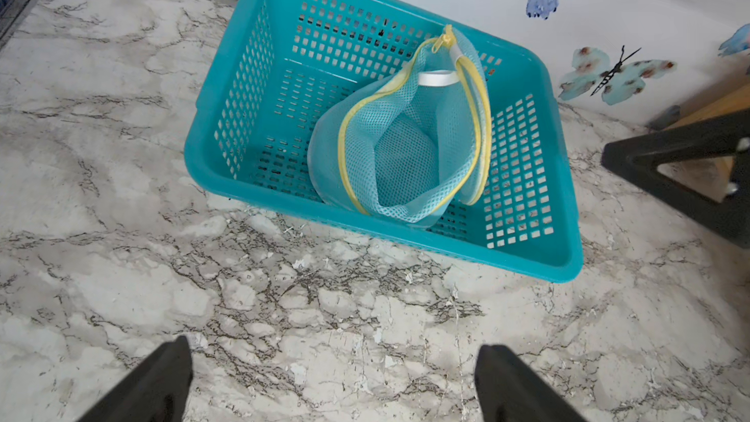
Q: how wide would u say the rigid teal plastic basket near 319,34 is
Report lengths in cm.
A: Approximately 35 centimeters.
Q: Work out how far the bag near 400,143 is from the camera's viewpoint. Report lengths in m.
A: Around 0.42 meters.
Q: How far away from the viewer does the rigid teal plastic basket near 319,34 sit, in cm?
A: About 42 centimeters.
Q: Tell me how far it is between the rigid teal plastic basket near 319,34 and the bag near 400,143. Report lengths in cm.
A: approx 16 centimeters
